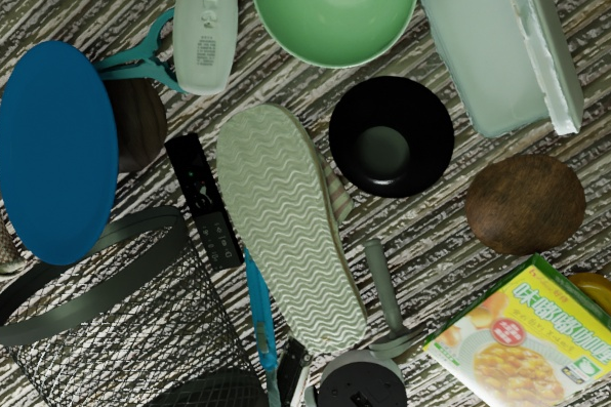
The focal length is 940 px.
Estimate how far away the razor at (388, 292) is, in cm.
94.8
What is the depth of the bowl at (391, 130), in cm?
89.3
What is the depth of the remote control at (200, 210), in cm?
98.6
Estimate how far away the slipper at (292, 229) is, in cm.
94.8
